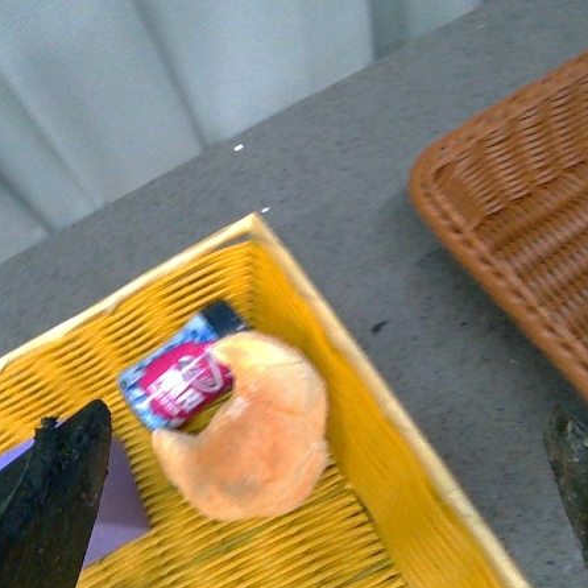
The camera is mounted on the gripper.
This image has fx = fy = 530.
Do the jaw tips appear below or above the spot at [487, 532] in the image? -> above
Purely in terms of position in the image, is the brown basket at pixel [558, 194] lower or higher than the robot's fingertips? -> higher
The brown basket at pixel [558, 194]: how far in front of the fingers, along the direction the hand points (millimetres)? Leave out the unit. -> 247
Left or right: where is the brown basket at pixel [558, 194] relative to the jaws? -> right
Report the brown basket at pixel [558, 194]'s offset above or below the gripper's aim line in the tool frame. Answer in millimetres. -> 27 down
